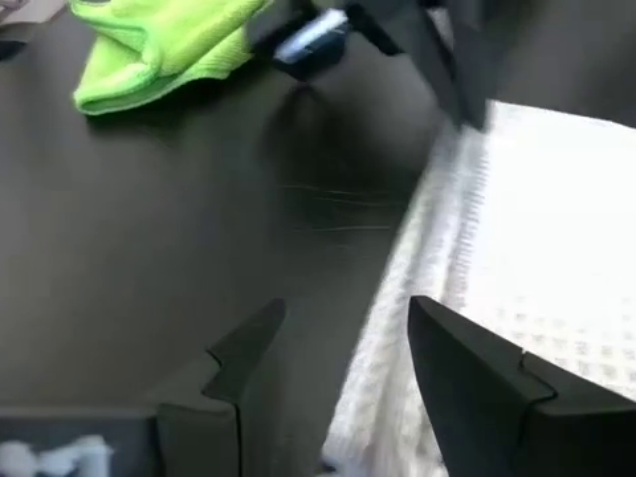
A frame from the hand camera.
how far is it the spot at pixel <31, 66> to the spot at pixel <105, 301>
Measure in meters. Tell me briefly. Roughly 0.193 m in a straight line.
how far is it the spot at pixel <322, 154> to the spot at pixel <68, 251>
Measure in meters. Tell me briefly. Roughly 0.127 m in a straight line.
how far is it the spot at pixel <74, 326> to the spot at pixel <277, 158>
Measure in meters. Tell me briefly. Roughly 0.120 m in a straight line.
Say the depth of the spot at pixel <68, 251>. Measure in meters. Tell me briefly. Maybe 0.186 m.
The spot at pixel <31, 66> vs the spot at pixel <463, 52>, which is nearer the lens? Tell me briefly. The spot at pixel <463, 52>, I think.
